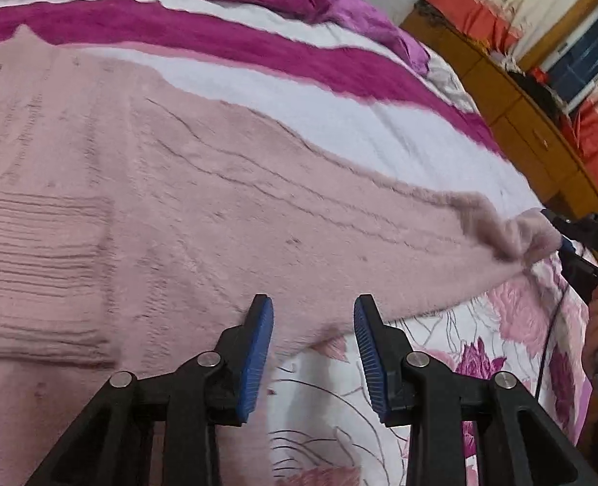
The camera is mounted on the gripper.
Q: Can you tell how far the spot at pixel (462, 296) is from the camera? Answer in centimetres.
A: Roughly 21 centimetres from the viewpoint.
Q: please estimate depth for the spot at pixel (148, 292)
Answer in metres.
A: 0.11 metres from the camera.
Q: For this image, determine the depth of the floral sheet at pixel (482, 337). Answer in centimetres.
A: About 20 centimetres.
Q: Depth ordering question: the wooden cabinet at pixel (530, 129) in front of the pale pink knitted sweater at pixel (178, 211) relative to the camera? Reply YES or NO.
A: NO
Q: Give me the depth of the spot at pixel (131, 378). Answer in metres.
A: It's 0.07 metres away.
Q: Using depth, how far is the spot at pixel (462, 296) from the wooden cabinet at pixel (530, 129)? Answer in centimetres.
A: Somewhere around 150 centimetres.
